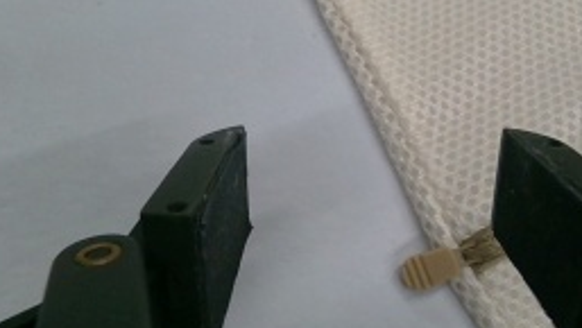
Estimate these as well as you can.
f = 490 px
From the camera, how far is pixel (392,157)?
The depth is 16.2 cm.

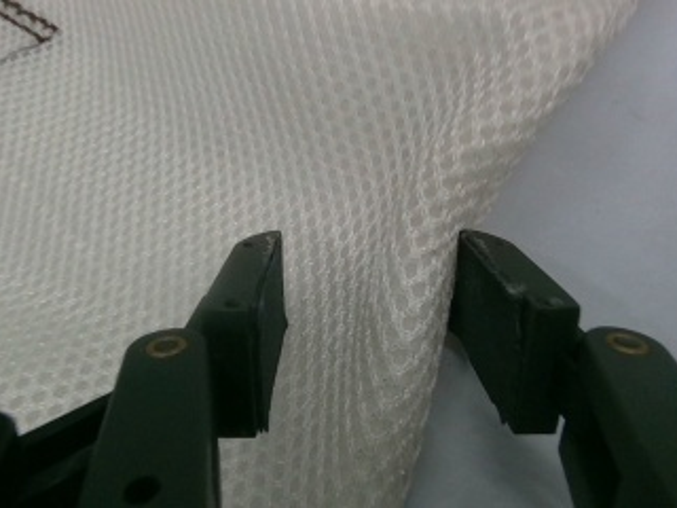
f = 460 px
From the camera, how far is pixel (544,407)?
The depth is 7.2 cm.

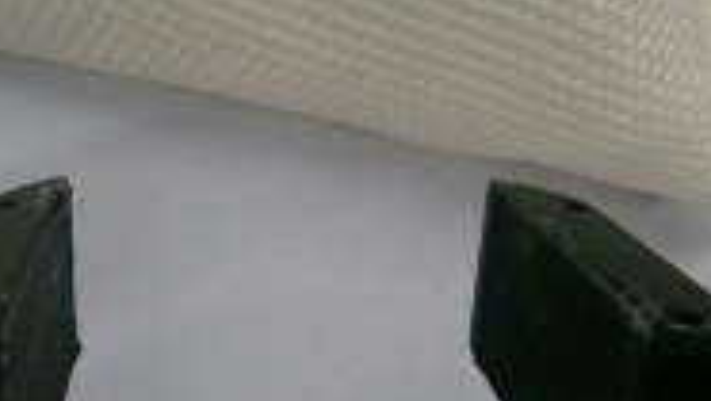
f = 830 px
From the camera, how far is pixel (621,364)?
The depth is 8.1 cm.

